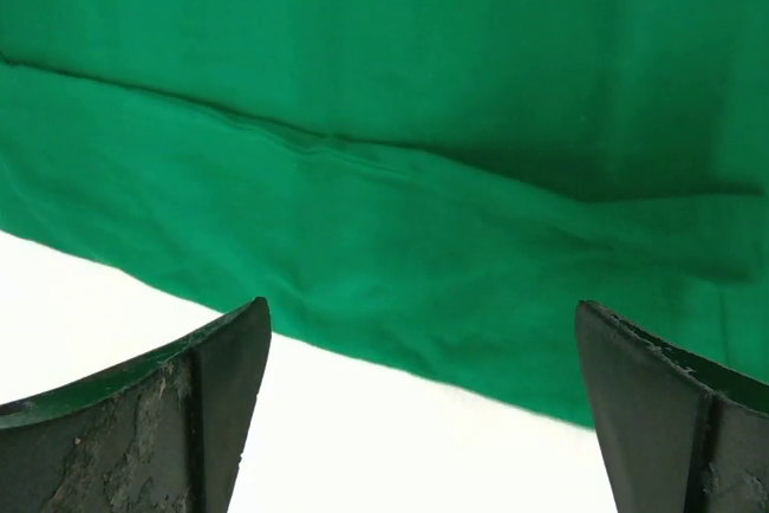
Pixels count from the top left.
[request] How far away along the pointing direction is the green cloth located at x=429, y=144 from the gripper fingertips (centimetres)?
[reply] 7.4 centimetres.
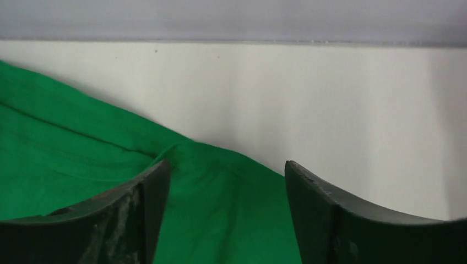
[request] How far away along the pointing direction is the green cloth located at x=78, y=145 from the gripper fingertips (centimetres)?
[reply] 6.1 centimetres.
